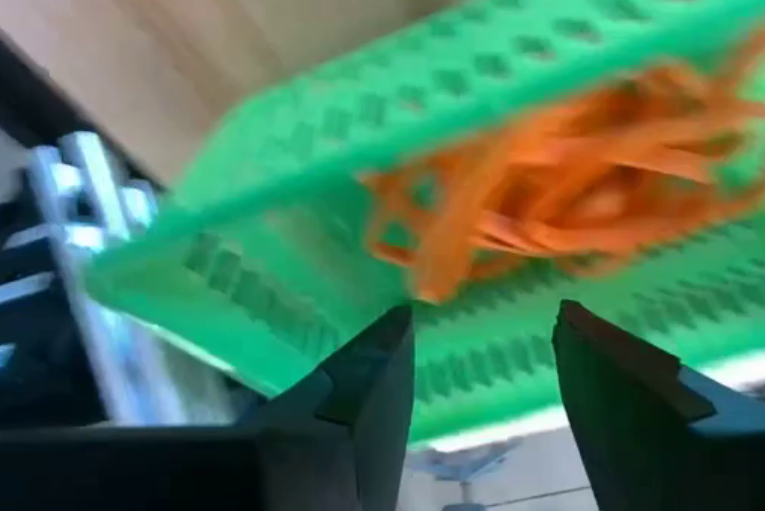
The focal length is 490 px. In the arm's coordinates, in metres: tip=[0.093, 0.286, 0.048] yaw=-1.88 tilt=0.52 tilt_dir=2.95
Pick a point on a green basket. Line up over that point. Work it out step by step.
Green basket: pixel (256, 282)
Where the gripper would land: (478, 226)
Gap right in the picture ≈ -0.053 m
Gap up in the picture ≈ 0.000 m
Picture right, in the arm's axes = (cos(yaw), sin(yaw)) = (cos(-1.88), sin(-1.88)) = (-0.304, -0.953)
Picture up, in the arm's axes = (-sin(yaw), cos(yaw)) = (0.953, -0.304)
Move = gap right × picture right + gap up × picture up = -0.053 × (-0.304, -0.953) + 0.000 × (0.953, -0.304) = (0.016, 0.051) m
Goal = tip + move = (0.093, 0.286) + (0.016, 0.051) = (0.109, 0.337) m
Length of the move = √(0.016² + 0.051²) = 0.053 m
Lined up before moving (within 0.02 m)? 0.053 ≥ 0.02, so no
